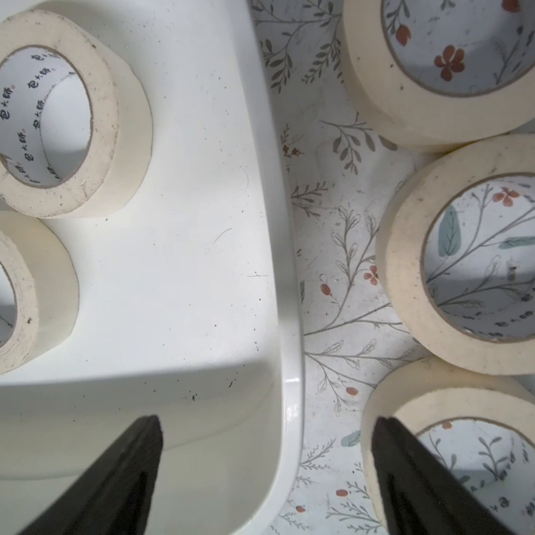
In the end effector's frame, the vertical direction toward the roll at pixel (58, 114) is up.
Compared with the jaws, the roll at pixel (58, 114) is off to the left.
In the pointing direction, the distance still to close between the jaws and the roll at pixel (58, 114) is 19.0 cm.
